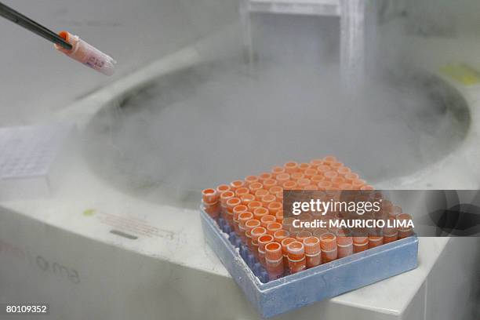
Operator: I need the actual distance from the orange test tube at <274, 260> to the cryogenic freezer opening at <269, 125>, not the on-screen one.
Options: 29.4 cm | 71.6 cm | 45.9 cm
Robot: 45.9 cm
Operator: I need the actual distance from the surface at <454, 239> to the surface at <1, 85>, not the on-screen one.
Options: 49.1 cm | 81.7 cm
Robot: 49.1 cm
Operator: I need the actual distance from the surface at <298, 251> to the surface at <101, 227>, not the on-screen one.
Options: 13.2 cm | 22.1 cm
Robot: 22.1 cm
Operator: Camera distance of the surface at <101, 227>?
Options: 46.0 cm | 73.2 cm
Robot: 73.2 cm
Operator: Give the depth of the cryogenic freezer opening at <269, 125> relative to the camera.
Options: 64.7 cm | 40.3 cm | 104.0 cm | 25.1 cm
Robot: 104.0 cm
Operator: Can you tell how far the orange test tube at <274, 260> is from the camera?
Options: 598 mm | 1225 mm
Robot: 598 mm
